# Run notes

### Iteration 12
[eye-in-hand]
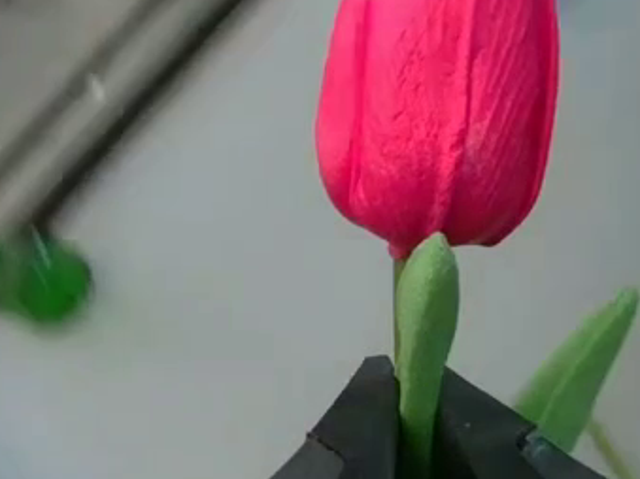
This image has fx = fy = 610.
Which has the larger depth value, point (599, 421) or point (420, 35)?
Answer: Point (599, 421).
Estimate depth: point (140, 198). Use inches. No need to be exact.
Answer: 18 inches.
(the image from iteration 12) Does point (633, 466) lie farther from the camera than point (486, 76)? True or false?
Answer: True.
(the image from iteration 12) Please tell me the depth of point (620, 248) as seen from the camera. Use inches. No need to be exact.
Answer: 14 inches.

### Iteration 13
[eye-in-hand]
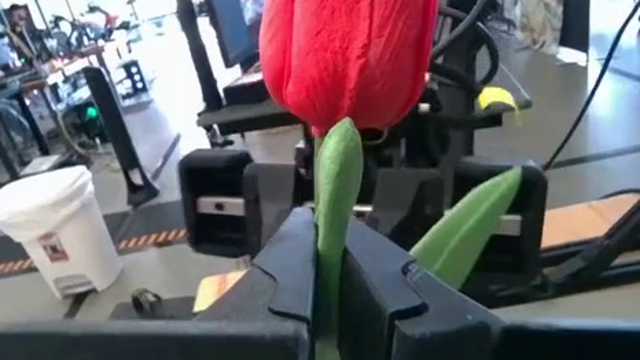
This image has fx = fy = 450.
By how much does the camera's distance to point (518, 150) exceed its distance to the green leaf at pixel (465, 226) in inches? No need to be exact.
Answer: 105 inches.
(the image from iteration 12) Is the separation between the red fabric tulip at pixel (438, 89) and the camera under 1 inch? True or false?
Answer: False.
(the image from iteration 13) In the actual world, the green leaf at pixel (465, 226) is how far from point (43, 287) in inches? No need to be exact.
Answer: 111 inches.

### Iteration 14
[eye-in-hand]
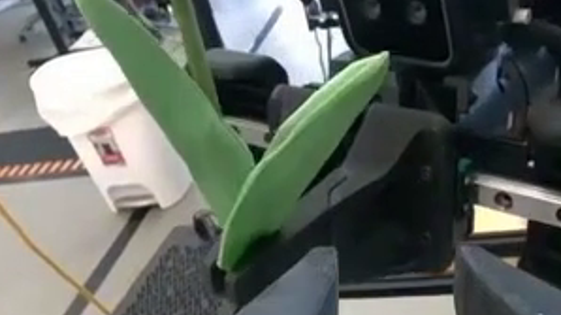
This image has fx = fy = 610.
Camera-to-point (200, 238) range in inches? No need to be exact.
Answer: 50 inches.
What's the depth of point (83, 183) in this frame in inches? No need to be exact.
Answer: 115 inches.
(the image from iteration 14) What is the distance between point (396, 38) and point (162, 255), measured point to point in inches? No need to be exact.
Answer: 43 inches.
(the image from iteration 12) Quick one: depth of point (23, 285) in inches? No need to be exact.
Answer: 16 inches.
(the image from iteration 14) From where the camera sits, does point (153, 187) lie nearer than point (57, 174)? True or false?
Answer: True.
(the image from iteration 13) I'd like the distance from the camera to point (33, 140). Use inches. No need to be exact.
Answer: 152 inches.
